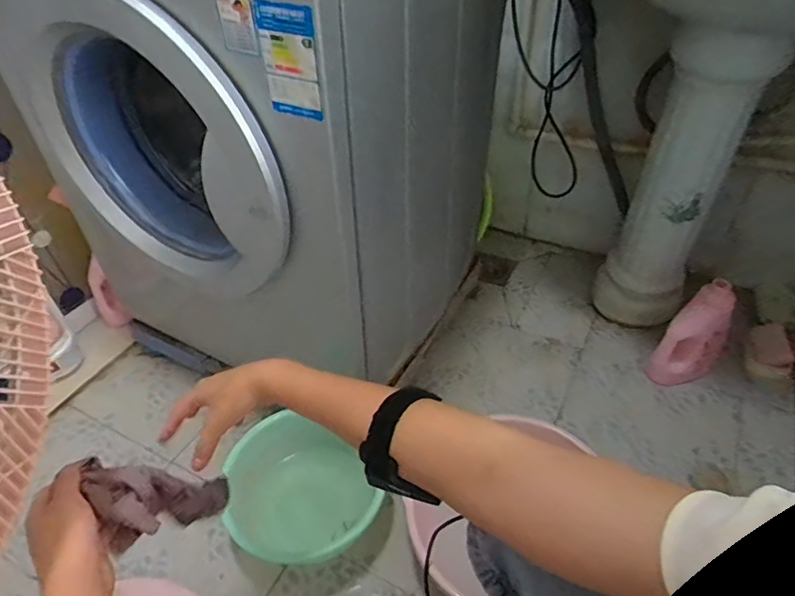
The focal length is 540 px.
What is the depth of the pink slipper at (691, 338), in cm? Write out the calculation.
Edge pixels: (725, 279), (663, 386)
Physical size parallel to the image plane ≈ 23.2 cm
Apparent size = sqrt((725 - 663)^2 + (386 - 279)^2) = 124 px
Depth = focal length * physical size / apparent size = 540 * 23.2 / 124 = 101.0 cm
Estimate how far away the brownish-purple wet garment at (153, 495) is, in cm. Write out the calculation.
Edge pixels: (79, 488), (229, 488)
Physical size parallel to the image plane ≈ 14.8 cm
Apparent size = 229 - 79 = 150 px
Depth = focal length * physical size / apparent size = 540 * 14.8 / 150 = 53.3 cm
